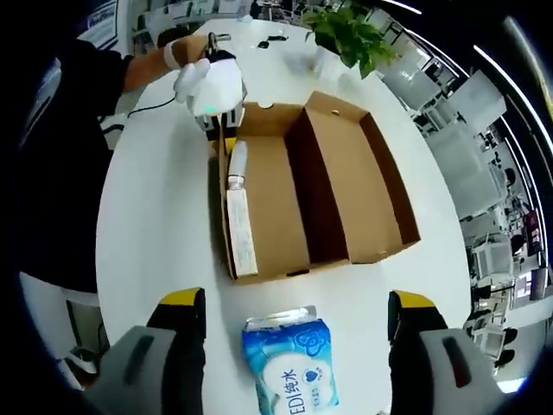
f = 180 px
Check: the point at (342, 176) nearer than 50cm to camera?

Yes

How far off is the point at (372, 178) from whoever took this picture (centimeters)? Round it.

32

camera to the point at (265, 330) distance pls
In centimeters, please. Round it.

18

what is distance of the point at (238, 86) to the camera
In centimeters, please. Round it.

18

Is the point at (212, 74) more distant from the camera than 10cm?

Yes

